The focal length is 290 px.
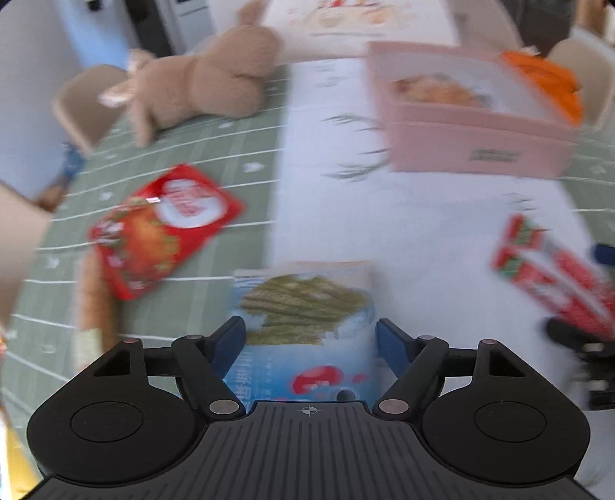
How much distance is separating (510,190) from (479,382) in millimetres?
227

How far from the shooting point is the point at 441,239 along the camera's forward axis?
0.647 ft

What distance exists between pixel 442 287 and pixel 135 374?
178mm

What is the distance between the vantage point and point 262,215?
0.758 feet

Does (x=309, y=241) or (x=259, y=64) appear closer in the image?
(x=309, y=241)

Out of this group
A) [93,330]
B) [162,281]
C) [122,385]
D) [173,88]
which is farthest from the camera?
[173,88]

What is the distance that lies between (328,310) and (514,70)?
0.378 m

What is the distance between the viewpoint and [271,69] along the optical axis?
29.4cm

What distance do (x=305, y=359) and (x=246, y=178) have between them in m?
0.189

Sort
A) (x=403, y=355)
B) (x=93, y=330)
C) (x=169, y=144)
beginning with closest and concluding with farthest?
(x=403, y=355) < (x=93, y=330) < (x=169, y=144)

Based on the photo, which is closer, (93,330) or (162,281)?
(93,330)

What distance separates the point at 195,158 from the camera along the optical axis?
0.963ft

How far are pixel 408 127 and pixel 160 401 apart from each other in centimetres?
22.6

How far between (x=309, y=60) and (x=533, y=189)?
1.240ft

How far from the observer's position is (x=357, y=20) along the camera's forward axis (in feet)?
1.107

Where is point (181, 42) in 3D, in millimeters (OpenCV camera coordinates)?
(-1701, -2844, 2812)

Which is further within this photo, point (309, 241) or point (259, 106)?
point (259, 106)

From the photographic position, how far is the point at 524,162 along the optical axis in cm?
20.6

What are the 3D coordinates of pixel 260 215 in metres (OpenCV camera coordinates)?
(-0.039, -0.032, 0.232)

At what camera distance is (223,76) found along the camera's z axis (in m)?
0.283

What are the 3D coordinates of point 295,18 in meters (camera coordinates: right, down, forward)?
(-0.021, -0.396, 0.363)

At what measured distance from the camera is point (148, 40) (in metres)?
2.191

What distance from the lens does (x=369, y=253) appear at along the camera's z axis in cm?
19.9
